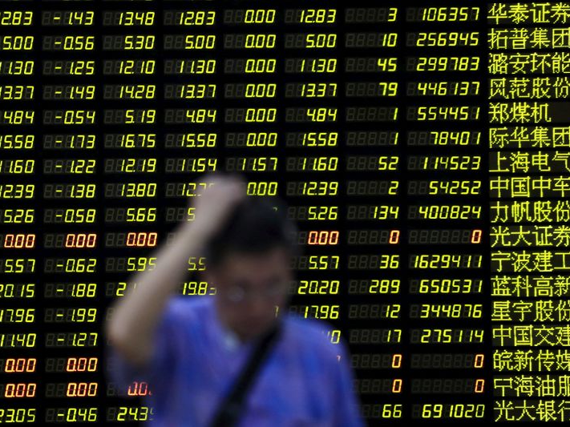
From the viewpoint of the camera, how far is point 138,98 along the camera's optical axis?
2023 cm

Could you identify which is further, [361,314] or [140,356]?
[361,314]

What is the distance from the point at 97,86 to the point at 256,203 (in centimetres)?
1428

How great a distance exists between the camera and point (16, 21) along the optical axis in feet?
67.9

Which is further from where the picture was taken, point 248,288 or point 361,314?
point 361,314

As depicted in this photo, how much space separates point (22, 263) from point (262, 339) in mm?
14351

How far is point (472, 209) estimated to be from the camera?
20615 mm

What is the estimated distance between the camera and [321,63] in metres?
20.4

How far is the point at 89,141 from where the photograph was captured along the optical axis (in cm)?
2026

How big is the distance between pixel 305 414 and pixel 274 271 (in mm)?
391

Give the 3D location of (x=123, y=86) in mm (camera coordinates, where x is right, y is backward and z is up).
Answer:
(-1196, -20353, 940)

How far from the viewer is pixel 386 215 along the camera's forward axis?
20.2 metres

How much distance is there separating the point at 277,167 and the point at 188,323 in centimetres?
1345

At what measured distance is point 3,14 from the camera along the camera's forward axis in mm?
20755

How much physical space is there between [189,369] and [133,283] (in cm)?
1340

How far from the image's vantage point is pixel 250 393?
620cm

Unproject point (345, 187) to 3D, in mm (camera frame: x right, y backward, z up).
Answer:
(446, -20080, 194)

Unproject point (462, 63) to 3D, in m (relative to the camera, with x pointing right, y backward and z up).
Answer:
(1.35, -20.88, 1.14)

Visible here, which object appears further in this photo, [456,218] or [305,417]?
[456,218]

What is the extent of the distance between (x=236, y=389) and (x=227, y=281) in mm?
263

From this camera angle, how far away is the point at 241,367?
624 cm
